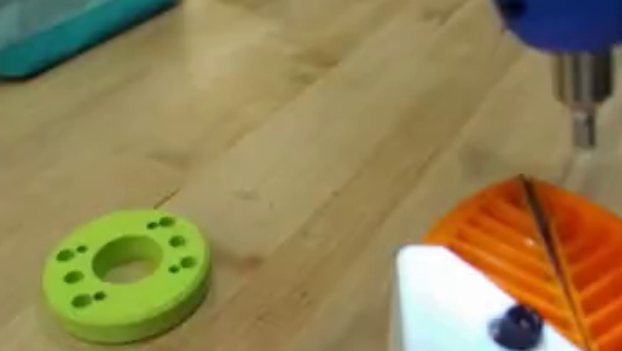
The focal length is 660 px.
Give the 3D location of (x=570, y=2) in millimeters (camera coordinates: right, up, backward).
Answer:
(43, 28, -105)

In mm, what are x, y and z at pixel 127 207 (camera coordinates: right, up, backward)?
(-119, -21, -444)

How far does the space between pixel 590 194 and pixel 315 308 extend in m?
0.214

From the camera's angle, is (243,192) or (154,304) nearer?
(154,304)

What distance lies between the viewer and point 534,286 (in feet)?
0.420

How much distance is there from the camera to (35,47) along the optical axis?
580 mm

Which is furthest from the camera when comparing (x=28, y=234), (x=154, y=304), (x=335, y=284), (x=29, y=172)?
(x=29, y=172)

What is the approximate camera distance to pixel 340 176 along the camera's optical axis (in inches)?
18.35

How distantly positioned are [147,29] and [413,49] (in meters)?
0.259

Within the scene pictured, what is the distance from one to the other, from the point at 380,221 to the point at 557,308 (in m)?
0.304

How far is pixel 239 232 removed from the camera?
42.2cm

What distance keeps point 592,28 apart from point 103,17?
0.589 metres

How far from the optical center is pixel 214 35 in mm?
648

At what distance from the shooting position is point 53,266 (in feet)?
1.226

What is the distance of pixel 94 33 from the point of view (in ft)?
2.051

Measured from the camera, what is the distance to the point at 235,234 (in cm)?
42.0

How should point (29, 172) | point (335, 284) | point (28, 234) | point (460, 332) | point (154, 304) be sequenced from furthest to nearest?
point (29, 172)
point (28, 234)
point (335, 284)
point (154, 304)
point (460, 332)

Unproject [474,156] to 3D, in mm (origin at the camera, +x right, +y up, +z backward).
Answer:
(122, 14, -482)

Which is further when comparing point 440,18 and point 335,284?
point 440,18

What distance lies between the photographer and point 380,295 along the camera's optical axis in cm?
37.6

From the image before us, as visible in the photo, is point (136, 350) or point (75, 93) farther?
point (75, 93)

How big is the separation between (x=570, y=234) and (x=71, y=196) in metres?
0.379

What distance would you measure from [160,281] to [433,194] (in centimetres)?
19.0
